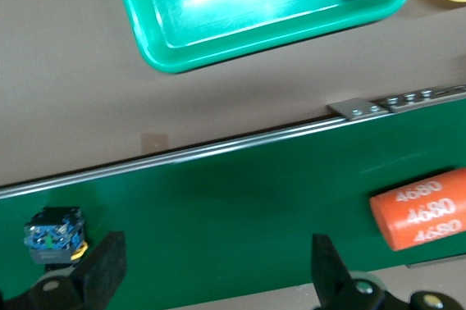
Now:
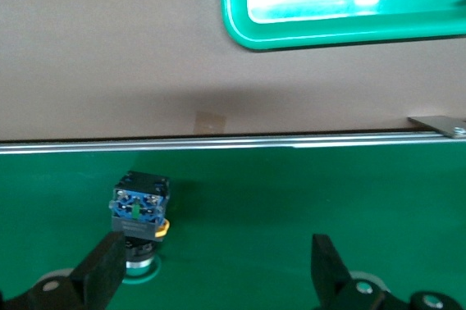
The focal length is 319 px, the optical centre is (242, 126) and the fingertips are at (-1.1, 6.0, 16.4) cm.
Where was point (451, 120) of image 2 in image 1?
[360, 102]
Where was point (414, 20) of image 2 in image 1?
[308, 21]
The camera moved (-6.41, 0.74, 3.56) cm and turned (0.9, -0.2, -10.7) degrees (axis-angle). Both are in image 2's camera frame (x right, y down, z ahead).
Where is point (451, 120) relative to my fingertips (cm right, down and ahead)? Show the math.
Match in image 1: (360, 102)
Lens distortion: small
Corrected for the turn = (360, 102) rotated by (-0.9, 0.2, 10.7) degrees = (363, 129)
Shift in x = 363 - 451 = -88 px
Pixels from centre = 363 - 242 = 121 px
Depth = (focal length * move right - pixels from centre * move ahead) / shift = (319 * (-6.41) - 121 * 3.56) / (-88) = (-2044.79 - 430.76) / (-88) = -2475.55 / (-88) = 28.1 cm
Right of the camera ≈ 18.7 cm
Down from the camera ≈ -0.5 cm
Offset = (right, down, depth) - fingertips = (18.7, -0.5, 28.1) - (-1.1, 6.0, 16.4) = (19.8, -6.5, 11.7) cm
Would the fingertips close on that exact spot? no
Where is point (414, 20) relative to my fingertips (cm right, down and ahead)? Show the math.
Match in image 1: (308, 21)
Lens distortion: small
Corrected for the turn = (308, 21) rotated by (-0.9, 0.2, 10.7) degrees = (327, 41)
Shift in x = 327 - 414 = -87 px
Pixels from centre = 327 - 242 = 85 px
Depth = (focal length * move right - pixels from centre * move ahead) / shift = (319 * (-6.41) - 85 * 3.56) / (-87) = (-2044.79 - 302.6) / (-87) = -2347.39 / (-87) = 27.0 cm
Right of the camera ≈ 14.8 cm
Down from the camera ≈ -9.1 cm
Offset = (right, down, depth) - fingertips = (14.8, -9.1, 27.0) - (-1.1, 6.0, 16.4) = (15.9, -15.1, 10.6) cm
Would the fingertips close on that exact spot? no
